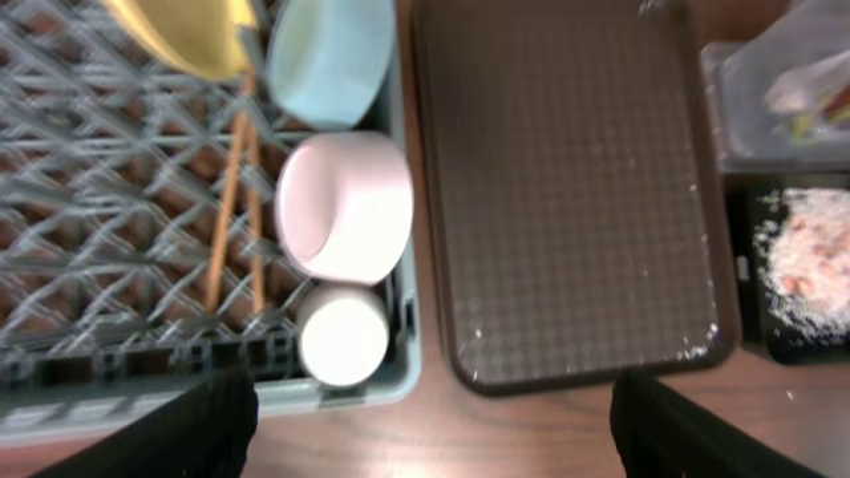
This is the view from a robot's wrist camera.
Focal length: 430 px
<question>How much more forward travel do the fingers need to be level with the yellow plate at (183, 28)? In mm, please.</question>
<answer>Along the gripper's pointing direction, the yellow plate at (183, 28) lies ahead of the fingertips by 267 millimeters.</answer>
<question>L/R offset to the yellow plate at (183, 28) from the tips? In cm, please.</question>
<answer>The left/right gap between the gripper fingers and the yellow plate at (183, 28) measures 17.3 centimeters to the left.</answer>
